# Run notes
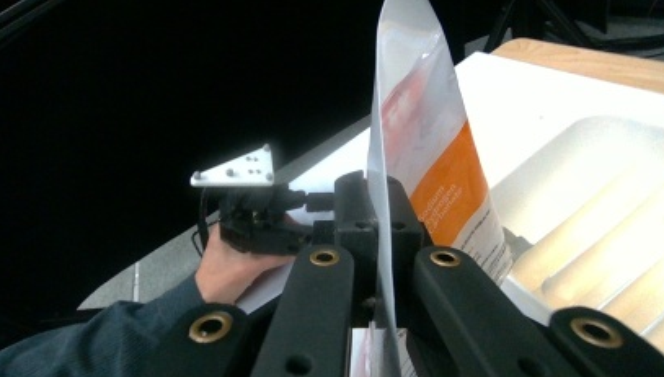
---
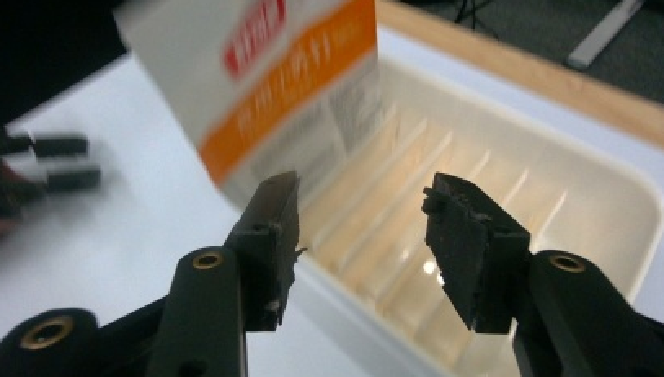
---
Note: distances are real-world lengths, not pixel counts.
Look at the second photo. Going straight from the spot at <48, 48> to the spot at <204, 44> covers one thousand one hundred sixty-four millimetres.
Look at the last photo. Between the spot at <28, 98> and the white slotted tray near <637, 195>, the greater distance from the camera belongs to the spot at <28, 98>.
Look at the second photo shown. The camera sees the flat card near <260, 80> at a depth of one hundred eighty-six millimetres.
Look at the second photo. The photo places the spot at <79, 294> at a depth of two hundred eighty-eight millimetres.
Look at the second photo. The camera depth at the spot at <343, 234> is two hundred ninety-nine millimetres.
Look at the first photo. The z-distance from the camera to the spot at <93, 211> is one thousand one hundred eighty-five millimetres.
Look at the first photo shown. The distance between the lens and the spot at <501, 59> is five hundred thirty-four millimetres.
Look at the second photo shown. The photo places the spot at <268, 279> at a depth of seventy-five millimetres.
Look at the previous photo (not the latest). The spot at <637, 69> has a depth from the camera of four hundred thirty-six millimetres.
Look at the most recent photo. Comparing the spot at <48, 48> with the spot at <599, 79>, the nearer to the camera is the spot at <48, 48>.
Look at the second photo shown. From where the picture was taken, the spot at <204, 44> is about one hundred fifty-six millimetres away.
